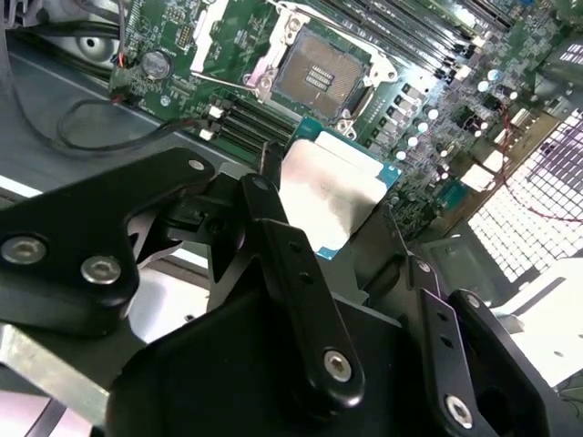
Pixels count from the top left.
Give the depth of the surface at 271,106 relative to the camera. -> 291 millimetres.
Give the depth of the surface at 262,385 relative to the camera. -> 61 millimetres.
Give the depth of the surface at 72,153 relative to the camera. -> 218 millimetres.
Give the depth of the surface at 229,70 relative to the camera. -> 279 millimetres.
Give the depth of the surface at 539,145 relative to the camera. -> 274 millimetres.
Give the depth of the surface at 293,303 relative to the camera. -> 71 millimetres.
